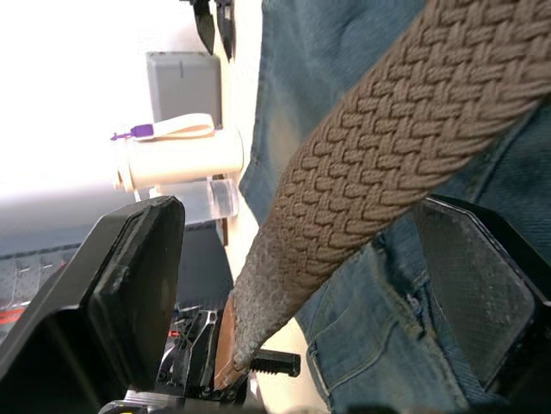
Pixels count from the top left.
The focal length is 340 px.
The direct distance between the surface at <423, 166> and the surface at <176, 89> works out to 0.56 meters.
The depth of the surface at <235, 151> is 0.51 meters.
Seen from the camera, the surface at <423, 166> lies at a depth of 0.06 meters.
From the woven strap located at <387, 147> to the surface at <489, 182> it is 0.06 meters.
The scene depth at the surface at <494, 312> is 0.06 meters.
The estimated depth of the woven strap located at <387, 147> from the camera is 0.07 meters.
Seen from the camera, the surface at <430, 77> lies at a depth of 0.06 meters.
In the real scene, the surface at <494, 312> and the surface at <235, 151> are separated by 0.47 meters, point to point.
